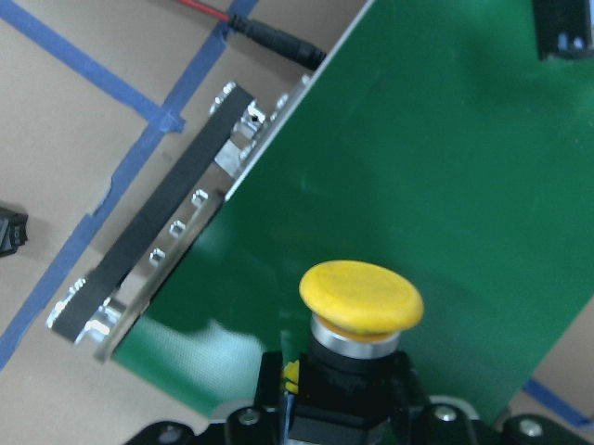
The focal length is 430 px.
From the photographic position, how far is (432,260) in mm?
166

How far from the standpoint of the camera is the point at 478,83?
0.523 feet

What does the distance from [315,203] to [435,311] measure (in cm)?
6.5

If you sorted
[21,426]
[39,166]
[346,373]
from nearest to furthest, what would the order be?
[346,373] < [39,166] < [21,426]

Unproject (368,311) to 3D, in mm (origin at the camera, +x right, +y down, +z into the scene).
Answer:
(21, 28, 132)

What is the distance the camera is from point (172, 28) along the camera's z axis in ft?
0.704

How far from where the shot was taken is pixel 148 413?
0.246 metres

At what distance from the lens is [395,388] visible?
13.3cm

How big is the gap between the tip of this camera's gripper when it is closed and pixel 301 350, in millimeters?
15

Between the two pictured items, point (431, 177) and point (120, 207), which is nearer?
point (431, 177)

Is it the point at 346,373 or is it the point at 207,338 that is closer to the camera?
the point at 346,373

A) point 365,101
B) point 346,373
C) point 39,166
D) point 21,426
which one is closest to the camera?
point 346,373

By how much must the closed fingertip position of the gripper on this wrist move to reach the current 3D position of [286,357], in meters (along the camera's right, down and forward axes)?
(-0.017, -0.007, 0.004)

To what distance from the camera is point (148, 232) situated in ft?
0.554

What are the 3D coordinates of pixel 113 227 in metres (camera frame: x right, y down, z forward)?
(-0.099, 0.003, 0.227)

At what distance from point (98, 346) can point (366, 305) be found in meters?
0.105

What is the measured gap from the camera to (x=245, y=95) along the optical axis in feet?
0.600

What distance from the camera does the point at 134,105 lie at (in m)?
0.218

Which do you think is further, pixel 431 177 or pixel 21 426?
pixel 21 426

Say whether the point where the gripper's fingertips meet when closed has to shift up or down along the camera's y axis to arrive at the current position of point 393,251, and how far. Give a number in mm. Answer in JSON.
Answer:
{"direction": "up", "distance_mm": 47}

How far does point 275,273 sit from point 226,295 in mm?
20

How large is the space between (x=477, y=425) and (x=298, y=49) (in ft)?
0.607

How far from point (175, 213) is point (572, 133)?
0.526 ft

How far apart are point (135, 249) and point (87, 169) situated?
79 millimetres

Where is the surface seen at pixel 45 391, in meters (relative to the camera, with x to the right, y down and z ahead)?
(-0.142, 0.094, 0.236)

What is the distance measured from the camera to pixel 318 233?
0.524ft

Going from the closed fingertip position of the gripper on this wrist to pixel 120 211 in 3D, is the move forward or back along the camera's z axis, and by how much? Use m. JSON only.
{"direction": "forward", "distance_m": 0.066}
